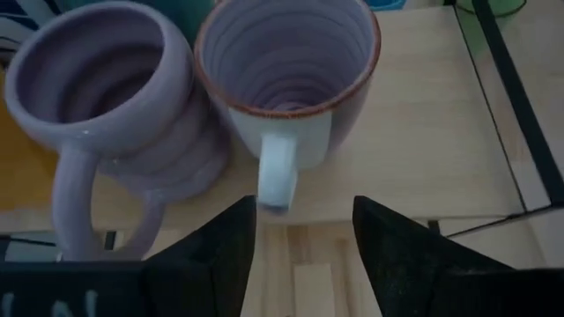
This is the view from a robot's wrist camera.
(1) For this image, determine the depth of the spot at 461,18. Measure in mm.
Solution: About 249 mm
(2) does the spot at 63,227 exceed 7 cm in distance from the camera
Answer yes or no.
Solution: Yes
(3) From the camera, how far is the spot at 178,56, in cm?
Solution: About 12.7 cm
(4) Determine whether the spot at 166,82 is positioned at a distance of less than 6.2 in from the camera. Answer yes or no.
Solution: Yes
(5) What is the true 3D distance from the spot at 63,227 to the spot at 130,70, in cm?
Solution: About 9.7 cm
